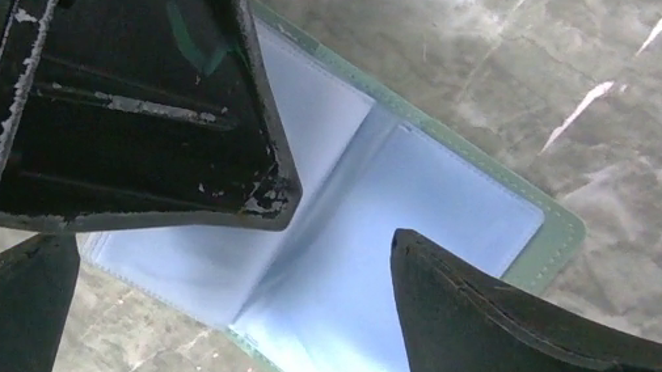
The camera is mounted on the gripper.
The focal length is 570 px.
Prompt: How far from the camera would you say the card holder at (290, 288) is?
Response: 19.2 centimeters

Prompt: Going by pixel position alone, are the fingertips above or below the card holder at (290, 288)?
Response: above

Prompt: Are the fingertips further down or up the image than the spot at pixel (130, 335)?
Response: up

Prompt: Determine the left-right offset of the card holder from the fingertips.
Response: 1.8 centimeters to the right

